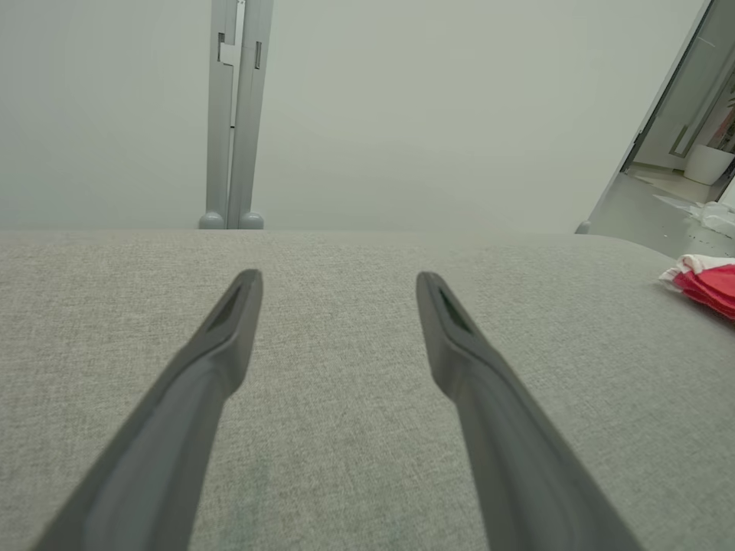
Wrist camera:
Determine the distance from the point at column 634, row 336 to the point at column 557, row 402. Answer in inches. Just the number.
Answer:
5.2
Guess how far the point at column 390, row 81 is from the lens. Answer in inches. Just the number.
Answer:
24.2
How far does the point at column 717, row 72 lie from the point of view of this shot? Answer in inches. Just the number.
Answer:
151.1
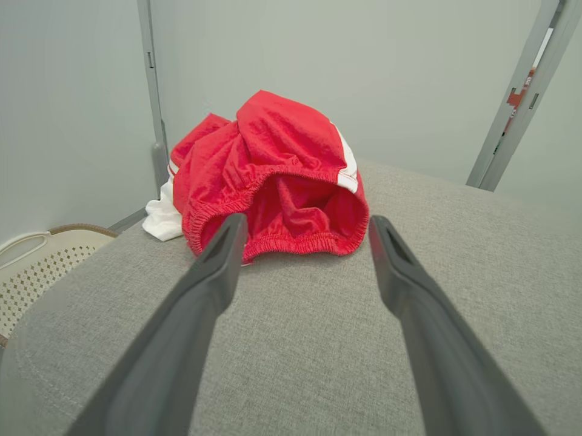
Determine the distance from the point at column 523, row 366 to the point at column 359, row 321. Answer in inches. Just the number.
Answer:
4.9
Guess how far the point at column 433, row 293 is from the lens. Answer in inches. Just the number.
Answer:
2.8
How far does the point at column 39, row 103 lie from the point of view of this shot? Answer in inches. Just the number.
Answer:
20.2
